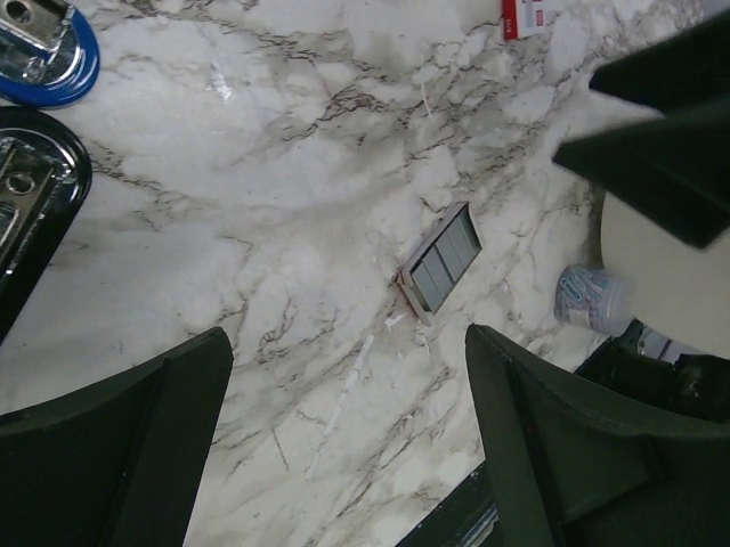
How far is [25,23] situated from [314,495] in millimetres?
249

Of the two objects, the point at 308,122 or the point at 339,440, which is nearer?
the point at 308,122

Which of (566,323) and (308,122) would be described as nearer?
(308,122)

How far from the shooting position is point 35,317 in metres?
0.155

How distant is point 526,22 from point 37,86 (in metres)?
0.290

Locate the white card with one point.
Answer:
(527, 16)

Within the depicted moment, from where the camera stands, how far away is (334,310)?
9.72 inches

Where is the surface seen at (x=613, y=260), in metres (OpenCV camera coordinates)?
(0.243, -0.019, 0.443)

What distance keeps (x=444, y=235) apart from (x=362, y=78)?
10.9cm

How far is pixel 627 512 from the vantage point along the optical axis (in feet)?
0.202

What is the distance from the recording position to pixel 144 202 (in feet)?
0.563

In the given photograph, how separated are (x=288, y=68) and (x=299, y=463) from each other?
0.670ft

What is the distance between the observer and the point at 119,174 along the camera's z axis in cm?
16.4

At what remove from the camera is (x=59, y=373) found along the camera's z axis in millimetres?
163

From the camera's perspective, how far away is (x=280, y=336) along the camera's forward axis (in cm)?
22.5

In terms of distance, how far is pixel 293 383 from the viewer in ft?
0.776

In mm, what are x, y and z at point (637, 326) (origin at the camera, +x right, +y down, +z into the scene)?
(365, 64, 604)

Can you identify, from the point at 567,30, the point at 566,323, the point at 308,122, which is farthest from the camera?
the point at 566,323

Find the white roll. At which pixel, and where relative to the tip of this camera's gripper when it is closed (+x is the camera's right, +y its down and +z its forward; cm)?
(656,274), offset (27.9, -2.4, 27.0)
